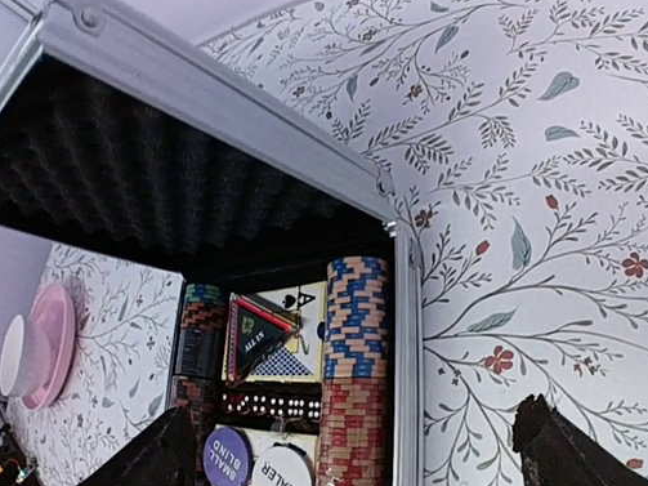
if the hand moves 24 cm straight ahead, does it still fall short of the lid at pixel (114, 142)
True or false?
False
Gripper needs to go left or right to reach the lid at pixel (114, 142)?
Left
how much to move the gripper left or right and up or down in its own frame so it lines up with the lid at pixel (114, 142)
Left: 10.8 cm, up: 3.8 cm
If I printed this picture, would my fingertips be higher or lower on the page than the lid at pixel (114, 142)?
Lower
